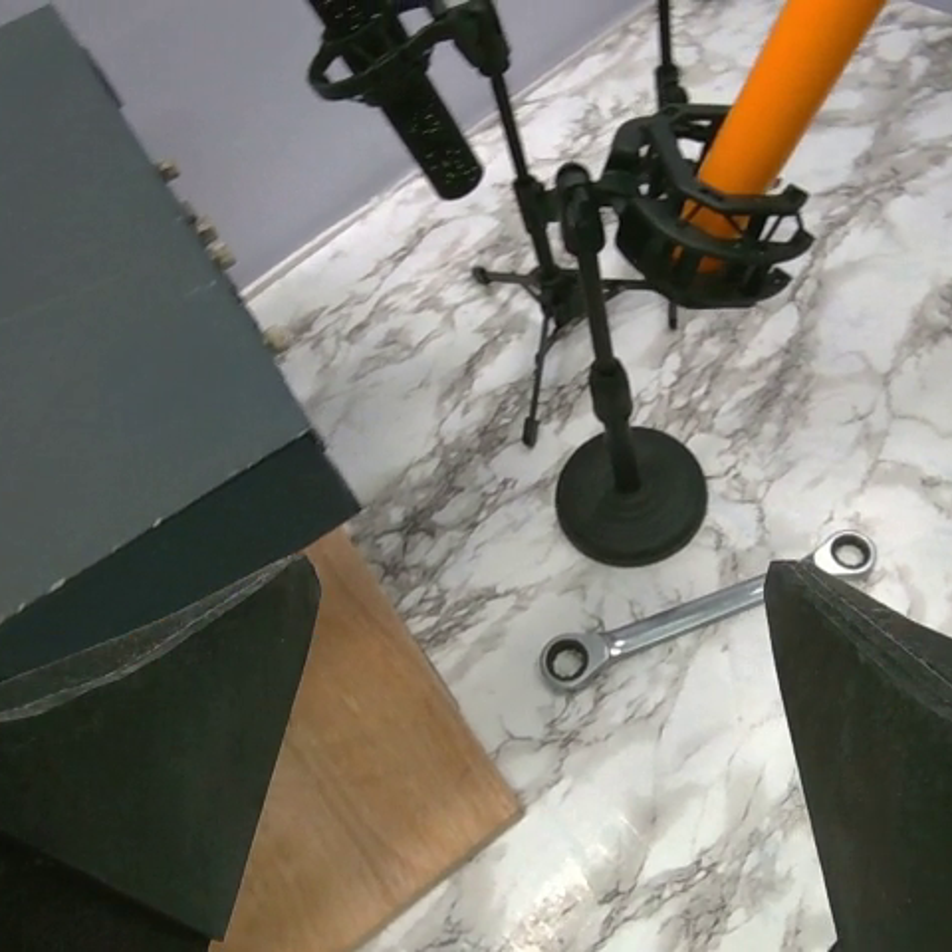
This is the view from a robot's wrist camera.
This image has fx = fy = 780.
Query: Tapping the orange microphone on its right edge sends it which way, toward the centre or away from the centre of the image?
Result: toward the centre
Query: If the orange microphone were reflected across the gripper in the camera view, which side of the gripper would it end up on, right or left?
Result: left
